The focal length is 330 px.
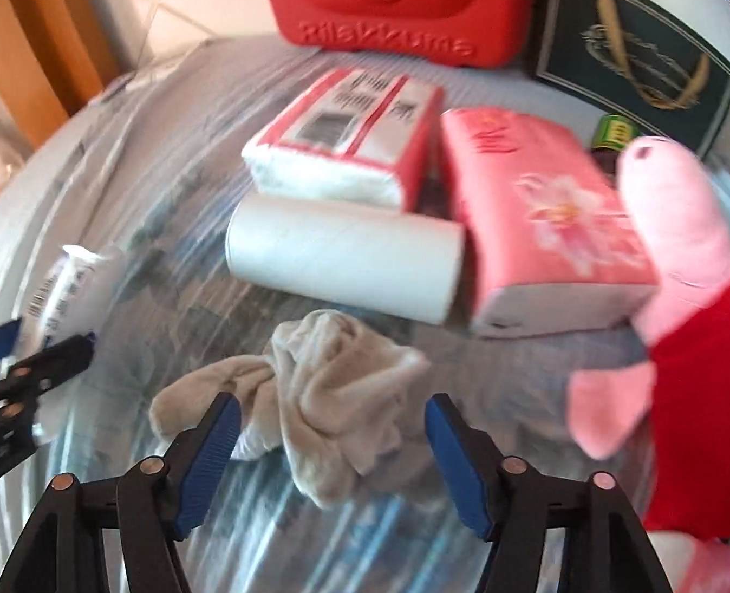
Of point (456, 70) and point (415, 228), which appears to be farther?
point (456, 70)

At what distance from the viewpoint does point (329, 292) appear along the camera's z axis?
135 mm

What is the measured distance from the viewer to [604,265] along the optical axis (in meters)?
0.11

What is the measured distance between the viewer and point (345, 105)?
166 mm

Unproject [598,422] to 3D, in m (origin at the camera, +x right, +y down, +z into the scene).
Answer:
(0.108, 0.055, 0.117)

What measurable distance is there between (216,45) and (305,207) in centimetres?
54.0

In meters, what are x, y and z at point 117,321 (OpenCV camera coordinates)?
(-0.146, 0.014, 0.158)

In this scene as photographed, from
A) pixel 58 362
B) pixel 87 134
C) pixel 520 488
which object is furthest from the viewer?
pixel 87 134

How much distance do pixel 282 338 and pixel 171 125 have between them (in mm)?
289

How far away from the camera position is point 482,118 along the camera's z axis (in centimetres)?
14.7

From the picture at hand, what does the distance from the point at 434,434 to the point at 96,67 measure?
79.5 cm

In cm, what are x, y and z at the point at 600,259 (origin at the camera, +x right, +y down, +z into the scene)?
(9.3, -1.5, 10.7)

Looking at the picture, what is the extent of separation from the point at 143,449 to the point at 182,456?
0.08m

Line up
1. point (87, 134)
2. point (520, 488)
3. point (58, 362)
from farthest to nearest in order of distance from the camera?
1. point (87, 134)
2. point (58, 362)
3. point (520, 488)

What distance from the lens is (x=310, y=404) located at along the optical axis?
111 mm

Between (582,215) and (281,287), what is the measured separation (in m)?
0.13

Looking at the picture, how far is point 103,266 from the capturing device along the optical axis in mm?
127

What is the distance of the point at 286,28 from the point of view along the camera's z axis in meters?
0.30

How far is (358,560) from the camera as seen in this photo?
0.335 feet

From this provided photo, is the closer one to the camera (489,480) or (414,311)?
(489,480)

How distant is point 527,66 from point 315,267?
39.0cm

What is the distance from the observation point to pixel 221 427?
3.59 inches
